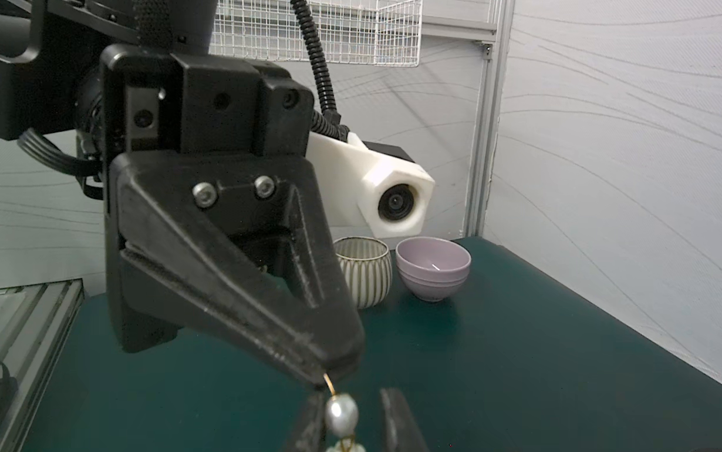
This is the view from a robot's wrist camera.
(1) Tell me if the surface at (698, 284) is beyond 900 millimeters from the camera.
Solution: No
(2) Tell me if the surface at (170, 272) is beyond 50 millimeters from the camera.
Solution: Yes
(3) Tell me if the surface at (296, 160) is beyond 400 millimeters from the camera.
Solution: No
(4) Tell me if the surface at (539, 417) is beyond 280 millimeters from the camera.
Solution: Yes
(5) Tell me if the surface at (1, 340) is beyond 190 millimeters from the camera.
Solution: Yes
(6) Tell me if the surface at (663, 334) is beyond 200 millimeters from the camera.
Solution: Yes
